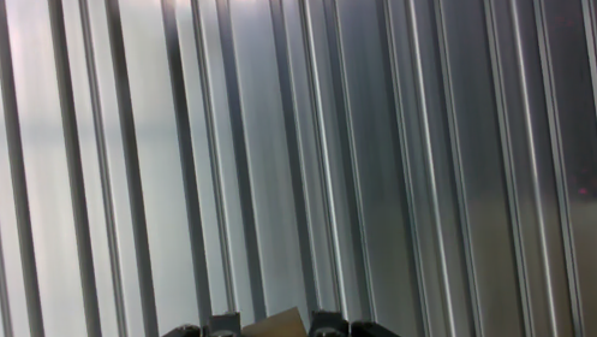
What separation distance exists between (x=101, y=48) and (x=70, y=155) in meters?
0.081

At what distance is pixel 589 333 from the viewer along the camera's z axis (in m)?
0.421

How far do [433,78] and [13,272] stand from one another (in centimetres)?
33.8

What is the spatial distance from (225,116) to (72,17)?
131 mm

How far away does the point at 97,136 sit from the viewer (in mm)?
392

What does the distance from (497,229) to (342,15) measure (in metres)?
0.200

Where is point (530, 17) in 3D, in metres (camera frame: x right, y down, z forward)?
(0.177, -0.115, 0.423)

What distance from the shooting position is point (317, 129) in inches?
16.00

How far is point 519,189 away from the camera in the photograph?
41.9 cm

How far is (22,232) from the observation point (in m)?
0.386

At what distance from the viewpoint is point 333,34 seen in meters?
0.409

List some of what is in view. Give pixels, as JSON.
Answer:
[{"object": "tan cube", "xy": [280, 323]}]

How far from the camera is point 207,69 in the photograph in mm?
400

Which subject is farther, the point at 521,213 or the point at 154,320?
the point at 521,213

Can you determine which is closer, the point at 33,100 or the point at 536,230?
the point at 33,100

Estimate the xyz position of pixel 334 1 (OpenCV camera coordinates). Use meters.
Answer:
(0.027, -0.125, 0.410)

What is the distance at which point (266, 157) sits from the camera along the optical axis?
0.403 m
